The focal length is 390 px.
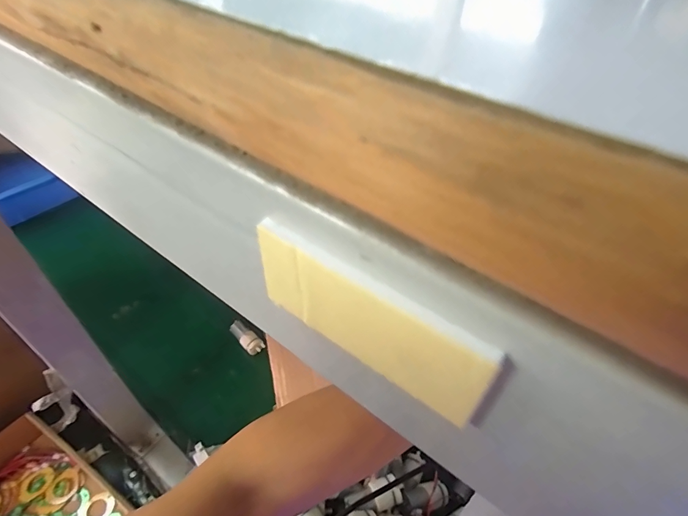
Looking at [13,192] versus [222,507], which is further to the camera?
[13,192]

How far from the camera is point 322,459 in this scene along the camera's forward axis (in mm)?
265

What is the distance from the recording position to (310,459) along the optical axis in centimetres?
26.3

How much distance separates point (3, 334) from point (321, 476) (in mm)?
436

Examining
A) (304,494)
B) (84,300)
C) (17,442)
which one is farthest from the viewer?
(84,300)

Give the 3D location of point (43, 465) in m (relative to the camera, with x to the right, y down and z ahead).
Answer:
(-0.374, 0.259, 0.486)

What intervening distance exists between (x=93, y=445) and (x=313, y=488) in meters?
0.395

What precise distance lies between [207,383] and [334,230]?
48.8cm

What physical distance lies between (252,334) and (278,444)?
0.372m

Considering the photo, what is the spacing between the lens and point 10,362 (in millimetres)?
475

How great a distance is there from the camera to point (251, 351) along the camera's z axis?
0.614 m

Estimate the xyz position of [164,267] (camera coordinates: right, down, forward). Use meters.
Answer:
(-0.316, 0.017, 0.688)

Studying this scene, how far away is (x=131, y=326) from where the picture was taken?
67.5 centimetres

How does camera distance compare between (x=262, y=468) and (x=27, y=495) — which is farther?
(x=27, y=495)

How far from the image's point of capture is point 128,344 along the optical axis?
661 mm

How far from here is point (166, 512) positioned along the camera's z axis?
227mm

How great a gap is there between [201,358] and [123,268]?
8.79 inches

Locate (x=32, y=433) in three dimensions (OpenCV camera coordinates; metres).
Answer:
(-0.400, 0.226, 0.502)

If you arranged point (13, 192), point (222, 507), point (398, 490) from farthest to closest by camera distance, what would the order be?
point (13, 192) > point (398, 490) > point (222, 507)

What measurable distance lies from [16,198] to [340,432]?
87.0cm

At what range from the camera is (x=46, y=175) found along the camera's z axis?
2.594 feet

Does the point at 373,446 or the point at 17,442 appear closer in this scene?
the point at 373,446

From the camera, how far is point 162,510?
22.9cm
